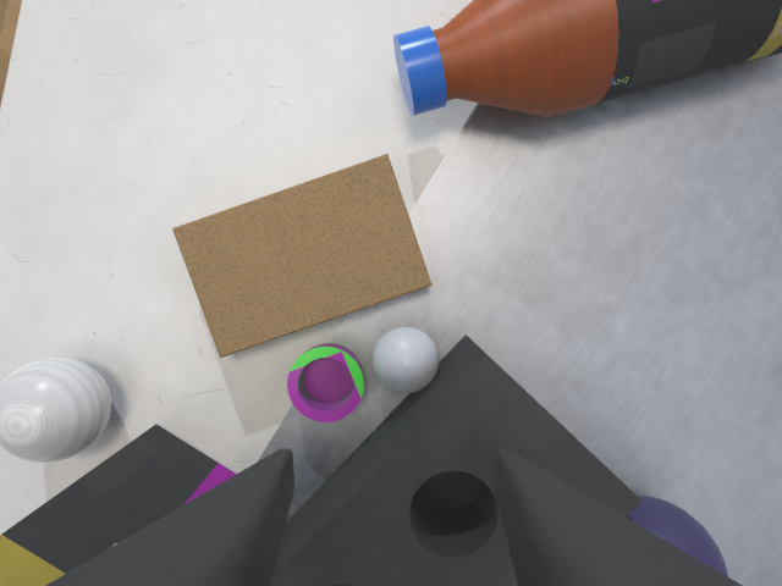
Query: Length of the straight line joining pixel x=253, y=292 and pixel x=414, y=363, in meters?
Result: 0.073m.
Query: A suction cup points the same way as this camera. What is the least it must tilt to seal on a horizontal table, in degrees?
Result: 4°.
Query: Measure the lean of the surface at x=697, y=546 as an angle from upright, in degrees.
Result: 40°.
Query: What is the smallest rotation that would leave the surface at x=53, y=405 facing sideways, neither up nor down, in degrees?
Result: 53°.
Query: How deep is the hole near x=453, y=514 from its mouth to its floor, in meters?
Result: 0.032m.
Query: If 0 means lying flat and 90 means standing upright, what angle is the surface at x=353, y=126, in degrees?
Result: 0°.
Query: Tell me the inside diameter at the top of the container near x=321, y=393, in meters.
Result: 0.024m.
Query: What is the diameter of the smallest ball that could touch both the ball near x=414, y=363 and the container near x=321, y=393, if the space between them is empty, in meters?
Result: 0.005m.
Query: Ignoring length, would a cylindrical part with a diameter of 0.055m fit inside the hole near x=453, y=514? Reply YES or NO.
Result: NO.
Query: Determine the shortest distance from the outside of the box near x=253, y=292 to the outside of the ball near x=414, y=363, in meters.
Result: 0.013m.
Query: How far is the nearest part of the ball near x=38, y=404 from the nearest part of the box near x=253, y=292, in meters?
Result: 0.052m.
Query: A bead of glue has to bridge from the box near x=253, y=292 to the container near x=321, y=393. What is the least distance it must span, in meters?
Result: 0.009m.
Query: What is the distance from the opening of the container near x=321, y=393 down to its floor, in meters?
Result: 0.013m.
